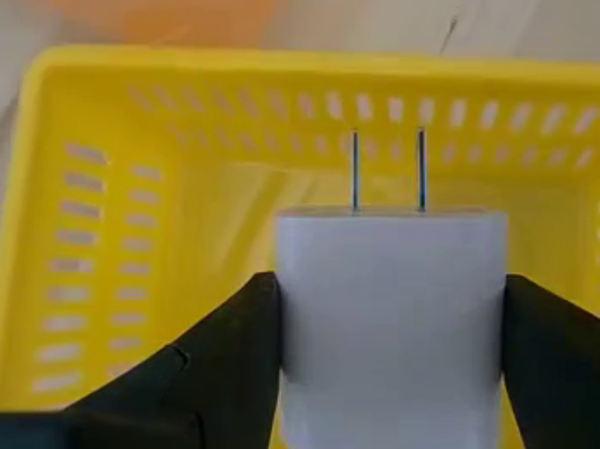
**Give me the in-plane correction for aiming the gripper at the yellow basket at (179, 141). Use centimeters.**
left: 5.1 cm, up: 1.6 cm

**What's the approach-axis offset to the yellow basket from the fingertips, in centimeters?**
~6.2 cm

